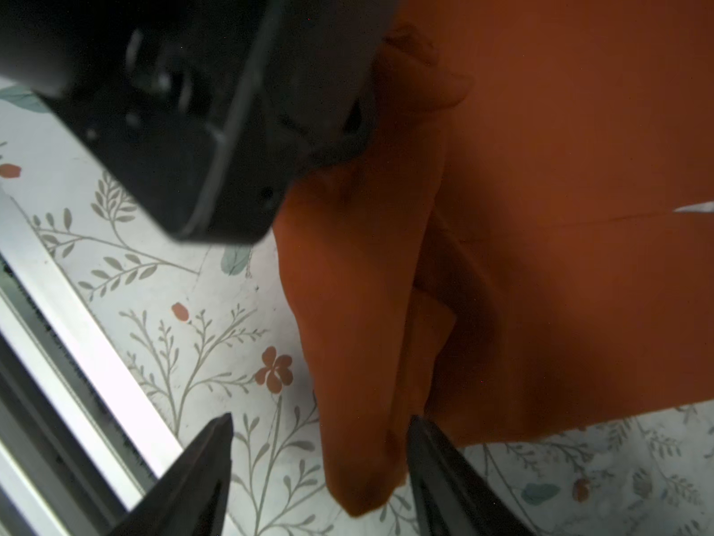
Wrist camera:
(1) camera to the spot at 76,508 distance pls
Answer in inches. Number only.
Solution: 4.7
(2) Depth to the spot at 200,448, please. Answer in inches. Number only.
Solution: 2.9
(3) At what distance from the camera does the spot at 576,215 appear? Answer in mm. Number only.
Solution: 180
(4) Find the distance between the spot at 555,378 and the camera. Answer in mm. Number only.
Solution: 175
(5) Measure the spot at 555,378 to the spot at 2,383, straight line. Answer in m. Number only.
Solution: 0.265
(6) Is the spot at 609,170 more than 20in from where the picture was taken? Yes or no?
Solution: no
